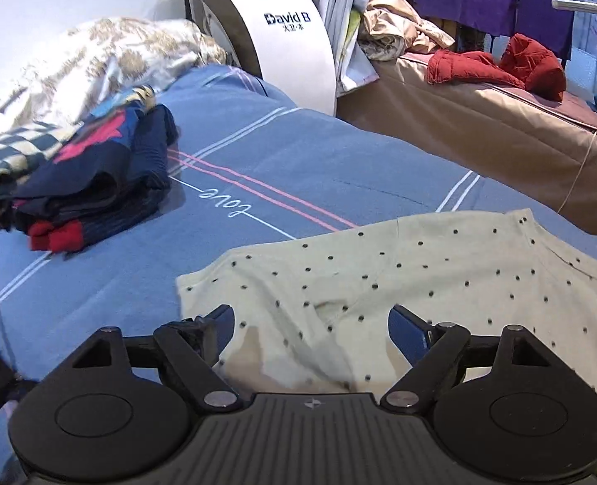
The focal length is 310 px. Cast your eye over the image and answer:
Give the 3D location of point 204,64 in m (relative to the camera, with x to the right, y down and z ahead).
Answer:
(-0.240, -0.442, 0.659)

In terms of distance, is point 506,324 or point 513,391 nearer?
point 513,391

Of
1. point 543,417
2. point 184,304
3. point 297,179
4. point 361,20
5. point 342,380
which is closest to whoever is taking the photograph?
point 543,417

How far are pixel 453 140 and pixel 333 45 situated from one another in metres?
0.523

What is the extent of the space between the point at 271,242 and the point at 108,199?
172 millimetres

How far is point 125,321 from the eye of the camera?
0.762 feet

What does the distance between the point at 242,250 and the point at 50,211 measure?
20.6 centimetres

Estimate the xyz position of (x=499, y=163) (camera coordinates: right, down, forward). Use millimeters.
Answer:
(627, -245, 802)

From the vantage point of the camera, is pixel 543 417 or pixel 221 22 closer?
pixel 543 417

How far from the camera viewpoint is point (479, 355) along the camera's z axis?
78mm

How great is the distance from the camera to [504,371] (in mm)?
57

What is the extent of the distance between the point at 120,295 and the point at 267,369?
0.518 feet

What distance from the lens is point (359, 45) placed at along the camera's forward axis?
3.000 ft

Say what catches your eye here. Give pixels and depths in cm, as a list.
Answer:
- white machine [271,24]: 71.5 cm
- sleeve [296,290]: 23.6 cm
- red garment [534,65]: 65.5 cm
- floral quilt [83,58]: 47.9 cm

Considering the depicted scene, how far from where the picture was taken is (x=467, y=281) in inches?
9.25

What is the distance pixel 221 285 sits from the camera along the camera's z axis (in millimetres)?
237

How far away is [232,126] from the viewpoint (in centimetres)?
45.9

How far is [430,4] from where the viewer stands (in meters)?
1.336
